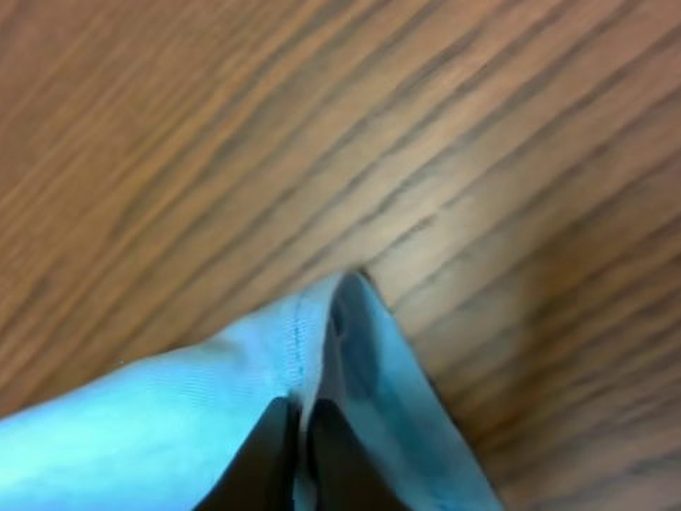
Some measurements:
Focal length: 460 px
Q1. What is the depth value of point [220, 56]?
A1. The camera is 12.9 cm from point [220, 56].

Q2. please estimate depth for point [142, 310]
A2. The camera is 13.8 cm from point [142, 310].

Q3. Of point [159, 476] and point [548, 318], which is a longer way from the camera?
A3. Point [159, 476] is the more distant one.

